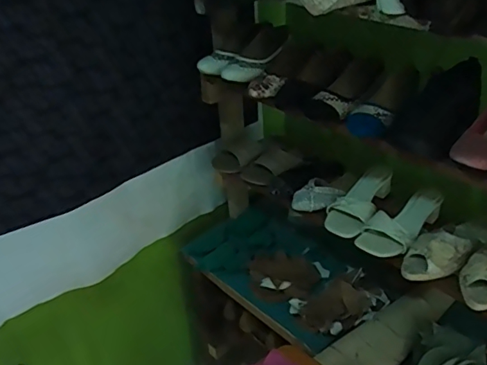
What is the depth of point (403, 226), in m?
0.949
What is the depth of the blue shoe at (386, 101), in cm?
91.3
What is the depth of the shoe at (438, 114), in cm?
84.0
